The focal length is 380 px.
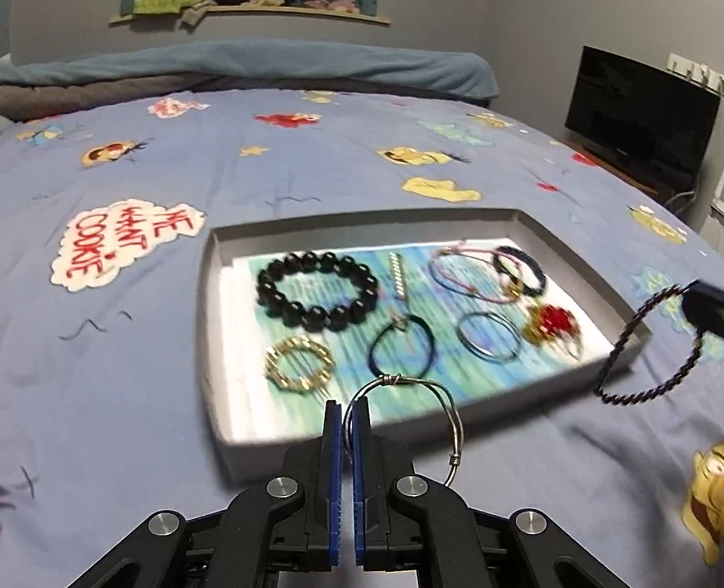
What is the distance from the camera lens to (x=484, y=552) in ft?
0.198

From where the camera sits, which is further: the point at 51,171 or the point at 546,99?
the point at 546,99

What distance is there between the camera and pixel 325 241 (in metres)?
0.312

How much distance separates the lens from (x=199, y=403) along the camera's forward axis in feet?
0.624

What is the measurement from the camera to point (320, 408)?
0.196 metres

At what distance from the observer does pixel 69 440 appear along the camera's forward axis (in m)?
0.151

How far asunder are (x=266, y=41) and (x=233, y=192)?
2.851ft

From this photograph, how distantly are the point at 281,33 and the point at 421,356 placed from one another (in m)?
2.247

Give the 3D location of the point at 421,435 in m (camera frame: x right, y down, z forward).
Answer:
(0.029, 0.068, 0.173)

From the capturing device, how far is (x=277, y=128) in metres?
0.622

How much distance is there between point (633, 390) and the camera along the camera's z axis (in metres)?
0.224

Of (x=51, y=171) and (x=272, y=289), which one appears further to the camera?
(x=51, y=171)

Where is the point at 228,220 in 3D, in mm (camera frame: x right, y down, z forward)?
(-127, -71, 345)

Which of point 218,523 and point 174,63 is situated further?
point 174,63

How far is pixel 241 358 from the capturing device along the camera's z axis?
21.7 centimetres

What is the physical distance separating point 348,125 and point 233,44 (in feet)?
1.884

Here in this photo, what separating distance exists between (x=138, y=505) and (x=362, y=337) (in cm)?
16.5
